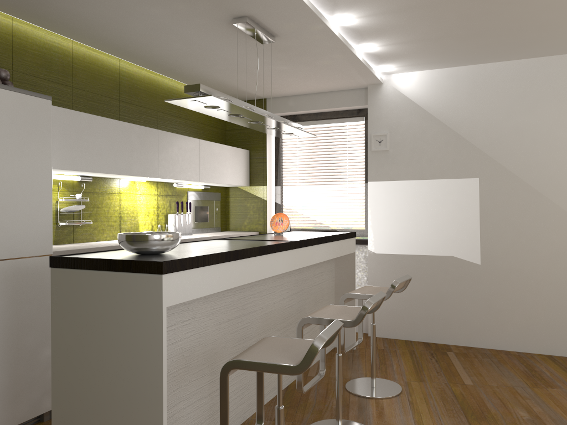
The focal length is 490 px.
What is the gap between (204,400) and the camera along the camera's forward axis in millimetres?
2711

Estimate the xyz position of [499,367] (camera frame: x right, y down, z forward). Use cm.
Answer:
(184, 132, 417)

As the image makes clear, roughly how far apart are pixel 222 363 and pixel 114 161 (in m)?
1.88

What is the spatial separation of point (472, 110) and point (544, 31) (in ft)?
3.36

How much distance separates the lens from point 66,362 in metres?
2.29

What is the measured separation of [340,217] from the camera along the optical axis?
565 centimetres

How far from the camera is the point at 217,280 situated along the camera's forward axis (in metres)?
2.45

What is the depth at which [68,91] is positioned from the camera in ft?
12.7

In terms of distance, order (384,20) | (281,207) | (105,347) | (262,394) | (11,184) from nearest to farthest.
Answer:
(105,347), (262,394), (11,184), (384,20), (281,207)

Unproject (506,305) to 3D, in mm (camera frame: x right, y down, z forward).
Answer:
(2125, 887, 4670)

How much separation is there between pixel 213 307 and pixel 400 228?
2.81 metres

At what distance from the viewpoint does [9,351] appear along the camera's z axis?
9.47ft

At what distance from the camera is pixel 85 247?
11.6 feet

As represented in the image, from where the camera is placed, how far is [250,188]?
5.91 m

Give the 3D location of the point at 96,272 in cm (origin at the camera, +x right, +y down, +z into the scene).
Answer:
(-84, 27, 221)

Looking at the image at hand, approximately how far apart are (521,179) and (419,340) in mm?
1864

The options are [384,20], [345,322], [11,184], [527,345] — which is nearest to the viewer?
[345,322]

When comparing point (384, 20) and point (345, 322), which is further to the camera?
point (384, 20)

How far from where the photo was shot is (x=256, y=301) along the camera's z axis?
3287 mm

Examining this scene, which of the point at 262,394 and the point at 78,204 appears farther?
the point at 78,204

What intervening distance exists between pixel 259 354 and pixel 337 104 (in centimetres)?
391

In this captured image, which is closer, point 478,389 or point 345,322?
point 345,322

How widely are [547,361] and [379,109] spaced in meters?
2.86
